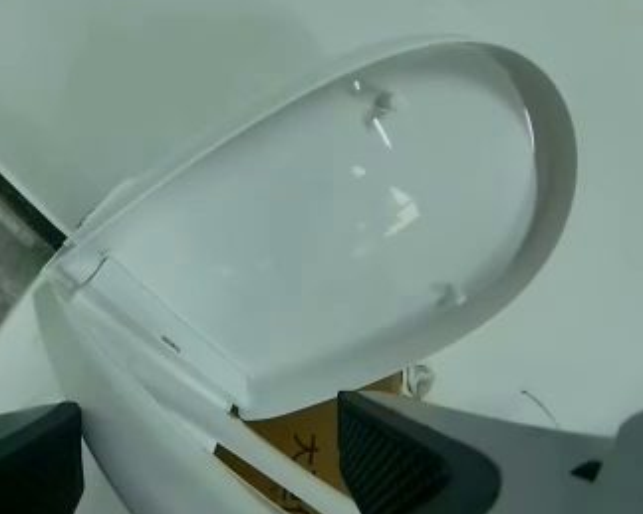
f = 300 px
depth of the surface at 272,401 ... 0.446 m
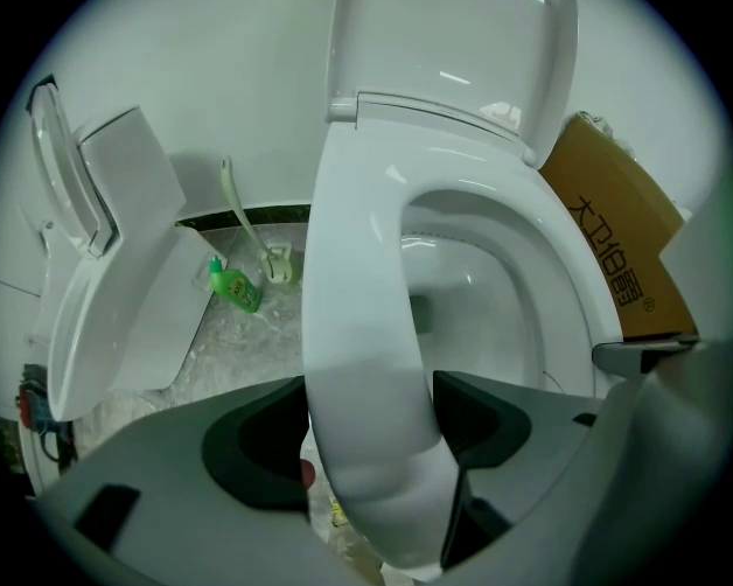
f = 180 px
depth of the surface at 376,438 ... 0.085 m
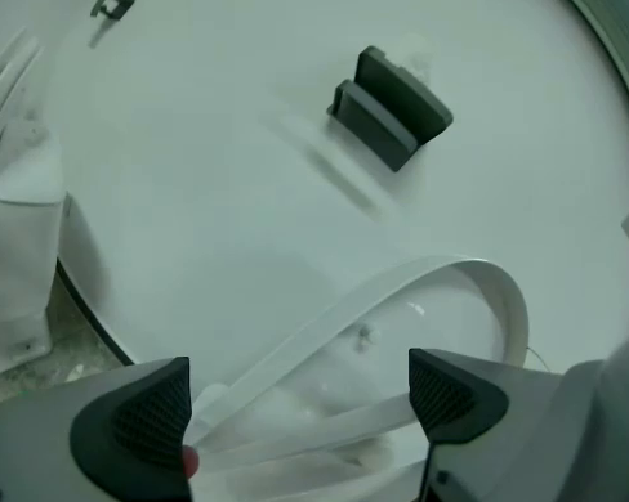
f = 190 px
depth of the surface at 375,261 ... 0.354 m
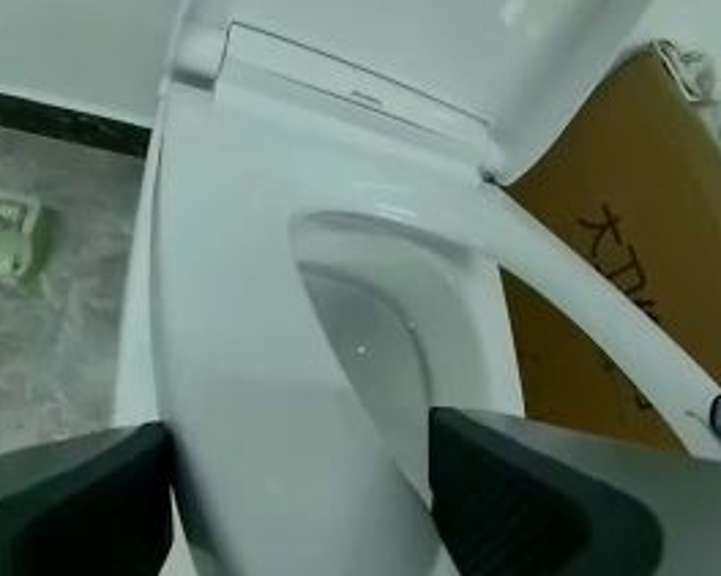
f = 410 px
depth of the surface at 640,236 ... 0.605 m
